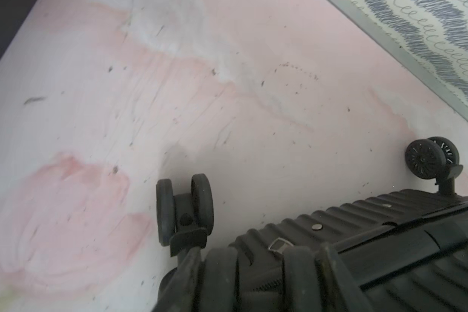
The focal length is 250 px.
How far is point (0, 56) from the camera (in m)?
0.20
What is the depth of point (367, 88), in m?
0.35
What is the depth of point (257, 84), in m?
0.28
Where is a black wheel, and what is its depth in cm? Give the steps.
Location: (425, 158)
Edge pixels: (410, 170), (440, 147)
Size in pixels = √((440 − 410)² + (170 − 147)²) = 38 px
Physical size ≈ 4.8 cm
Depth = focal length × physical size / size in pixels = 250 × 4.8 / 38 = 31.6 cm
